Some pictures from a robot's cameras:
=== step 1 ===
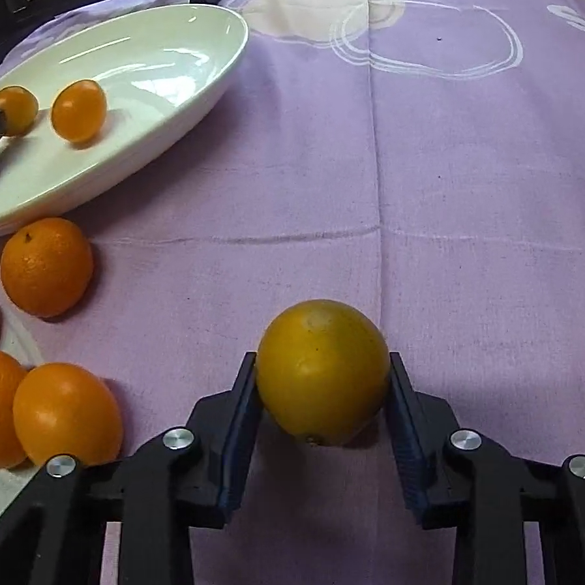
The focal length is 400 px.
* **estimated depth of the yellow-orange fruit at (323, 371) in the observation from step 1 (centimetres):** 9
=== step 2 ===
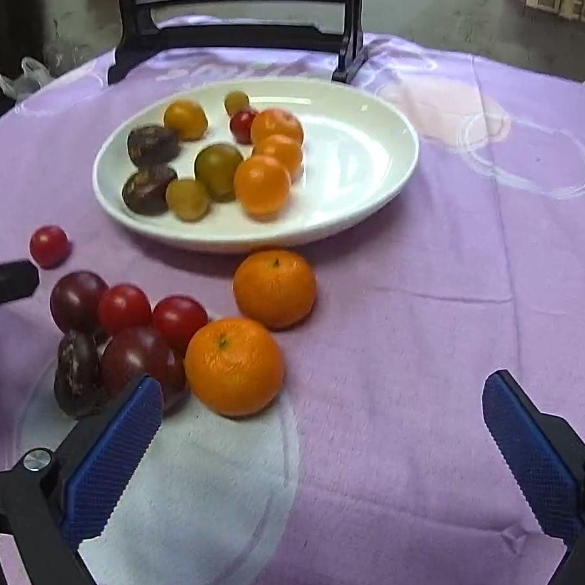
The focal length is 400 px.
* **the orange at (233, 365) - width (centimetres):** 5
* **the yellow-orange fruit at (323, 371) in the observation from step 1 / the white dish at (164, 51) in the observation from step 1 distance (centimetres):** 28
